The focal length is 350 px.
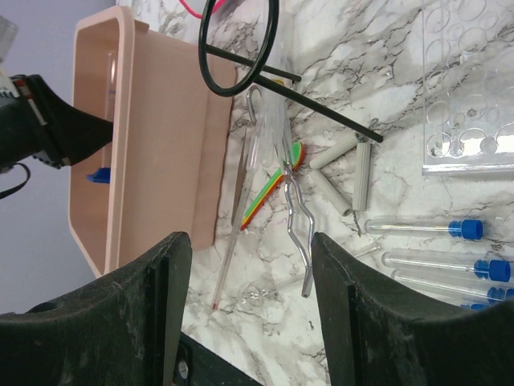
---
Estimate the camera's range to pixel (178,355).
0.559 meters from the camera.
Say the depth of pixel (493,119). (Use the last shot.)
Estimated at 0.213 meters.
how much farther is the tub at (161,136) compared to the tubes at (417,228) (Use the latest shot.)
0.120 meters behind.
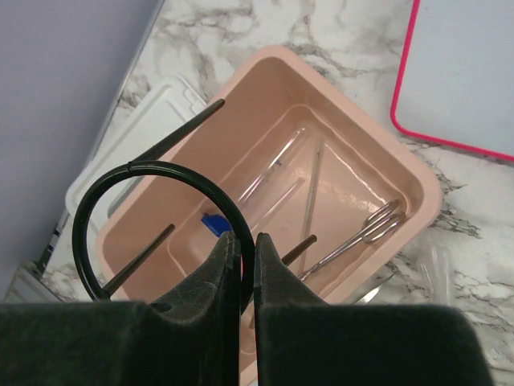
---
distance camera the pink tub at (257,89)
That's 0.349 meters.
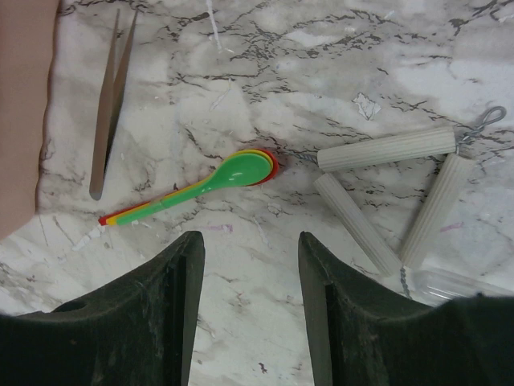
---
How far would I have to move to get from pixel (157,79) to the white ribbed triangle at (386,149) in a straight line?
Approximately 0.120 meters.
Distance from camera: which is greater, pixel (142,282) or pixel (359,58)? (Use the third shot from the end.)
Farther: pixel (359,58)
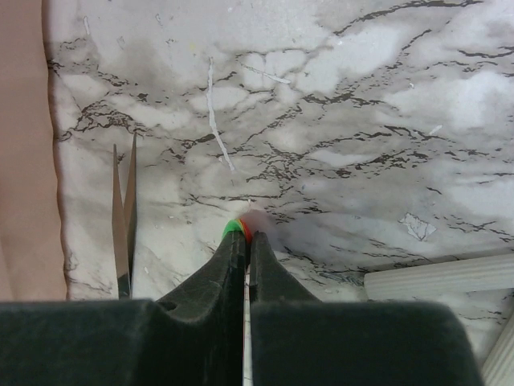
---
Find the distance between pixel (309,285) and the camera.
0.154 meters or so.
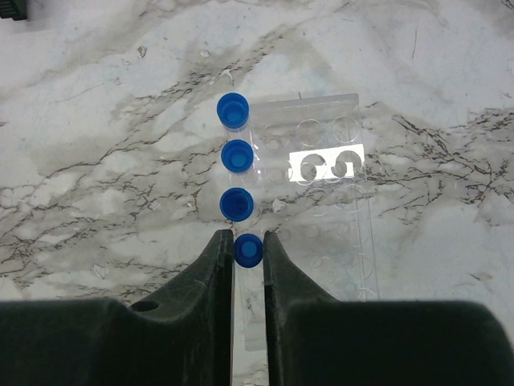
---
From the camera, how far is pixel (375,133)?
Looks like 0.221 meters.
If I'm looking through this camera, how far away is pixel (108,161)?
Approximately 0.227 meters.
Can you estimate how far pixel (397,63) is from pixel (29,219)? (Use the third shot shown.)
Somewhere around 0.265 meters.
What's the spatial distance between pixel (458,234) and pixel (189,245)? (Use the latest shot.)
That's roughly 0.171 meters.
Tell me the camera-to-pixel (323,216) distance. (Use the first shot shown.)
Looks like 0.324 meters.
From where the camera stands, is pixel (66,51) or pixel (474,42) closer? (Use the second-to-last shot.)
The nearer one is pixel (474,42).
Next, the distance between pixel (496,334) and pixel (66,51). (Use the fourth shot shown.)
0.207 meters
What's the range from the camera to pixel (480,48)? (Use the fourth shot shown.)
0.092 meters.
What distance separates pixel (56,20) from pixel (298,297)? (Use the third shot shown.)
Close to 0.205 meters.
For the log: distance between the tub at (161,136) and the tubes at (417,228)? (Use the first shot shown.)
Straight line: 0.264 meters.
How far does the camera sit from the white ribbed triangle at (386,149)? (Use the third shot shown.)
I'd say 0.146 meters.
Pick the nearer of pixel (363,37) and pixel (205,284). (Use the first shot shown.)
Pixel (363,37).
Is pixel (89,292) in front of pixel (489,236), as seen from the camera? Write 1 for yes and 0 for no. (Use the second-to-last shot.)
0
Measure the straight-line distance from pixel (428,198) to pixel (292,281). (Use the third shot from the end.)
Best guess: 0.087 meters.
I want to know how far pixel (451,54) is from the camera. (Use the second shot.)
0.314 meters from the camera.
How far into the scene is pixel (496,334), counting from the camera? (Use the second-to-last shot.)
Somewhere near 0.128 meters.
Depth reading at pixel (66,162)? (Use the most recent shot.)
That's 0.228 meters.
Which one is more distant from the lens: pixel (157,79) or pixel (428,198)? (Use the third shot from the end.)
Pixel (157,79) is further.
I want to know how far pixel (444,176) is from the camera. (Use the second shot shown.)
The camera is 0.381 meters from pixel (444,176).
